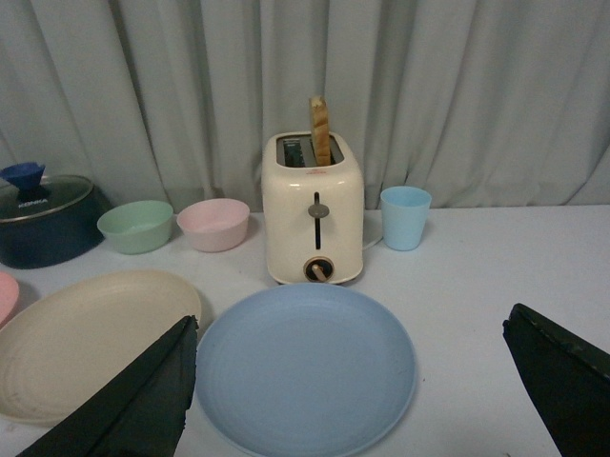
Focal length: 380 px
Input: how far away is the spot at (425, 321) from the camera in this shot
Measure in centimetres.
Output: About 46.7 centimetres from the camera.
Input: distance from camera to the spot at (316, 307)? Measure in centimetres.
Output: Maybe 48.2 centimetres.
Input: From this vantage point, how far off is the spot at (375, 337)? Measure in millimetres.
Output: It's 435 millimetres away.
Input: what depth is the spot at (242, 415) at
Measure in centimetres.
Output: 35.7 centimetres, roughly.
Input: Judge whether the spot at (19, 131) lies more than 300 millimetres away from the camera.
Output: yes
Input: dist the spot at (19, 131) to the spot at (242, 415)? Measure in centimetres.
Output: They're about 59.9 centimetres apart.
